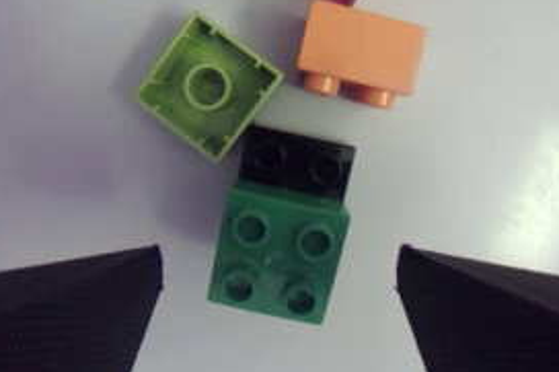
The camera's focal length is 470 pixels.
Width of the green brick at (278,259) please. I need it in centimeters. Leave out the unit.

3.1

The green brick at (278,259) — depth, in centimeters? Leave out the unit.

11.5

